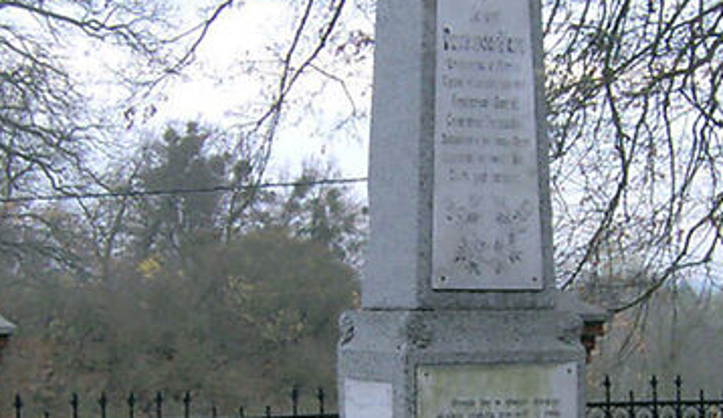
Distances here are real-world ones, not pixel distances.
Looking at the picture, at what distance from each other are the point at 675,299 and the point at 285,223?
990cm

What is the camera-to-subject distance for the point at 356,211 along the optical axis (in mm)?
19931

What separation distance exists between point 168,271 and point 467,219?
517 inches

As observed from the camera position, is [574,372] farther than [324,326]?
No

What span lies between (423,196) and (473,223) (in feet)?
0.83

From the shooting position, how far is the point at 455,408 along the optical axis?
5.64 meters

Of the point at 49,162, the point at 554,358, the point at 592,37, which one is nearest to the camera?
the point at 554,358

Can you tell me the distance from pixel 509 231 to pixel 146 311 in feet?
41.5

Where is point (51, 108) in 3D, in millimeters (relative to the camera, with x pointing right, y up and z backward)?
(-3868, 1263, -17413)

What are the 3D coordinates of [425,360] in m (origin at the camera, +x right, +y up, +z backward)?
(0.26, -0.61, -5.59)

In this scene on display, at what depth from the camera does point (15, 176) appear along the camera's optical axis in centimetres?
1747

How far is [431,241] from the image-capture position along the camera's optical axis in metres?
5.73

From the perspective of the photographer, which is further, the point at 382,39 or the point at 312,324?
the point at 312,324

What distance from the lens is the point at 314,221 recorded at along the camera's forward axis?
19.7 metres

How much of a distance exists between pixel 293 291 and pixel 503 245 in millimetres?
13169

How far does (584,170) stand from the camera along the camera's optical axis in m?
10.7

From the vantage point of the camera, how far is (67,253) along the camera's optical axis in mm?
17681

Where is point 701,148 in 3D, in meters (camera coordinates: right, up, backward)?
(2.62, 0.47, -10.58)

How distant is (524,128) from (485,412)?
3.98ft

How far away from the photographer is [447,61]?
5788 mm

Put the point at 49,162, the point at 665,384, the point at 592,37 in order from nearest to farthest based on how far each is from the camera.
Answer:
the point at 592,37
the point at 49,162
the point at 665,384

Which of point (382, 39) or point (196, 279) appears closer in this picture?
point (382, 39)

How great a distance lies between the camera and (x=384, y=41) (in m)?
6.14
